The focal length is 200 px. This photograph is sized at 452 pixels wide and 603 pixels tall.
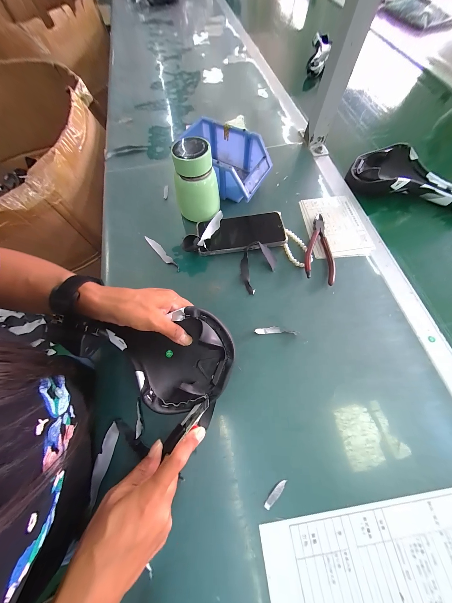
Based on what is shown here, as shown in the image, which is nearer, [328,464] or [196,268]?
[328,464]

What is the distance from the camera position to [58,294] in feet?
0.794

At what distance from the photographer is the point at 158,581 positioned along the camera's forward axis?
21.5cm

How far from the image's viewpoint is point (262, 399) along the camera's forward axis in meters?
0.298

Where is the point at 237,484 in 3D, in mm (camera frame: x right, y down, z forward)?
(15, 233, 254)

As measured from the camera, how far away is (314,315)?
0.331 m

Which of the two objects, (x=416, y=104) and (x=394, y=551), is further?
(x=416, y=104)

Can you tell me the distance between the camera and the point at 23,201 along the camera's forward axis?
0.401 m

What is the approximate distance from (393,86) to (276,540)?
172.7cm

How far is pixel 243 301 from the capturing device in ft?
1.128

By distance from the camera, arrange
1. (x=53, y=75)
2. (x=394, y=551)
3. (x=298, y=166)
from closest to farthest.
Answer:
(x=394, y=551) < (x=298, y=166) < (x=53, y=75)

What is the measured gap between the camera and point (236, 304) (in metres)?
0.340

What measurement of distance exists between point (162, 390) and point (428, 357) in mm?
399

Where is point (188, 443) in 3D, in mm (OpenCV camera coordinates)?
(-41, 154, 217)

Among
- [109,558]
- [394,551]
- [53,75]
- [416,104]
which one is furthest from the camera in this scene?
[416,104]

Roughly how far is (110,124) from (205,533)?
35.77 inches

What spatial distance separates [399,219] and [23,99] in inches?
47.35

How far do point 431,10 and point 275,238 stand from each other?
4.430 ft

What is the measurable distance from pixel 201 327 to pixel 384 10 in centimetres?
162.4

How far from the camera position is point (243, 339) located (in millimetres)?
317

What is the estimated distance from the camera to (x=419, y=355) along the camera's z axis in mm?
307

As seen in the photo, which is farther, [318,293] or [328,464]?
[318,293]

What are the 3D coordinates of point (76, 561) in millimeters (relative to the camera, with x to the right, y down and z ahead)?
(-116, 201, 154)
